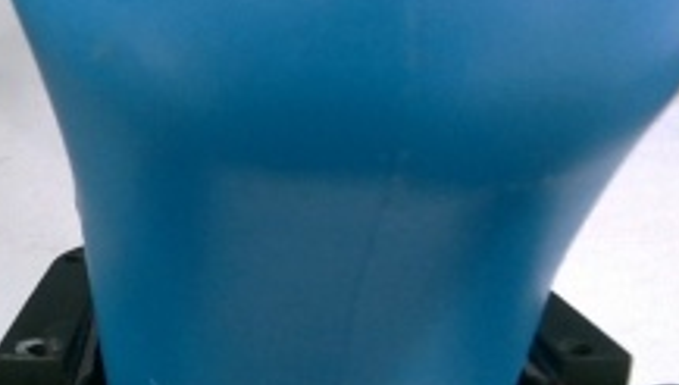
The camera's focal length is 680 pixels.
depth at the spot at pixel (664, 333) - 34.5cm
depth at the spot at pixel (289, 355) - 5.6cm
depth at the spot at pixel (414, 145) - 4.4cm
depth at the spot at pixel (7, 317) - 29.1cm
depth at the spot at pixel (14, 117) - 39.8cm
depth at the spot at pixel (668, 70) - 4.8cm
